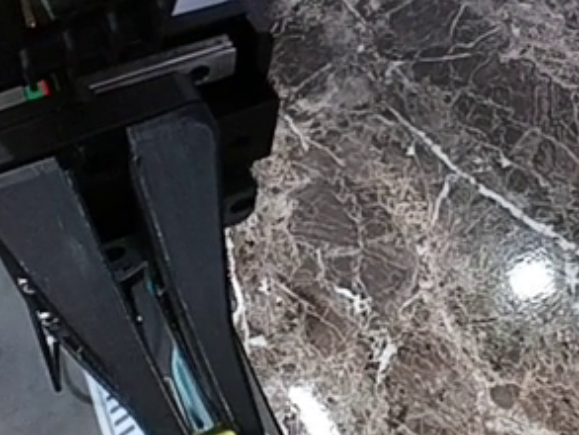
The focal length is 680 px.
[request] please estimate depth for the point at (394, 356)
No need to be exact.
[reply] 41 centimeters.
[request] Estimate how far the point at (475, 121) lies from the point at (394, 356) in the physical scene. No need to be exact.
[reply] 18 centimeters.
[request] What's the straight distance from the point at (384, 99) over to the point at (159, 188)? No need to be exact.
[reply] 40 centimeters.
[request] How far into the scene is the point at (56, 167), counting from the camera? No need to be exact.
[reply] 13 centimeters.
[request] Estimate depth: the point at (159, 188). No need to be exact.
[reply] 14 centimeters.
[request] How far is the point at (394, 285) to the point at (56, 167)? No need to be exact.
[reply] 33 centimeters.
